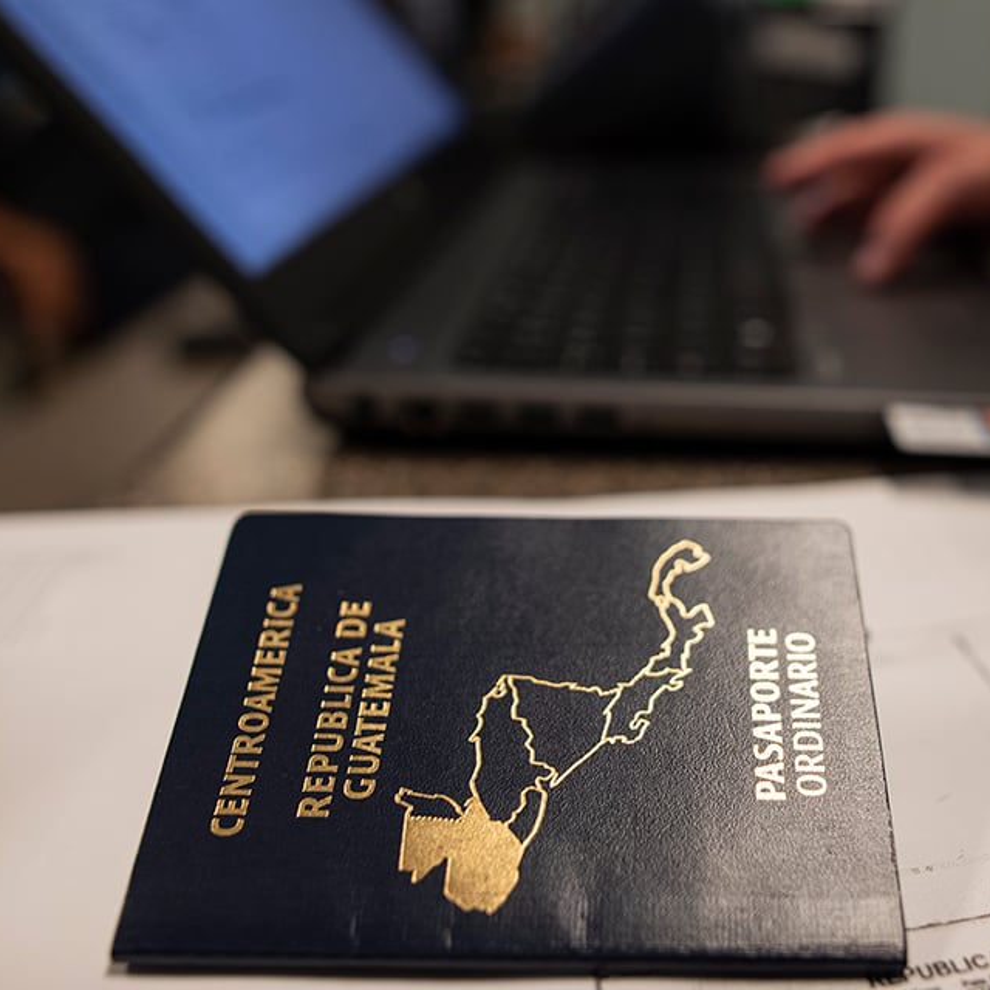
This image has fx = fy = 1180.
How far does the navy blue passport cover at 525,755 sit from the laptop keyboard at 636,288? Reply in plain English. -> 22.0 centimetres or so.
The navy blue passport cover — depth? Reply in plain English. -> It's 21.1 centimetres away.
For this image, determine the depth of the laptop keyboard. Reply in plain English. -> Roughly 39.6 centimetres.
